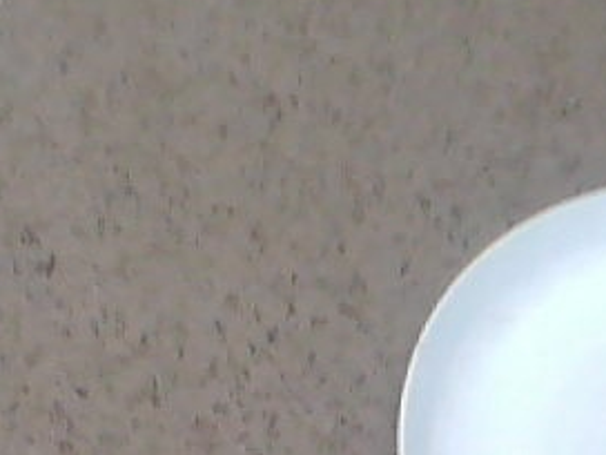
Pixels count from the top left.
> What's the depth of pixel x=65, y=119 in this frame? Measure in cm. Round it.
37cm
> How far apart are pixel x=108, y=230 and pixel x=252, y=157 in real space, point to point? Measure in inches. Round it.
2in
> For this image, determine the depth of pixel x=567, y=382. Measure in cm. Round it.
30cm
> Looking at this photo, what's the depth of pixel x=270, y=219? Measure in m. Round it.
0.34m
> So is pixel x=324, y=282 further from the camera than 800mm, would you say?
No
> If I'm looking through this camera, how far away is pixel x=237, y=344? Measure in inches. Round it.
12in
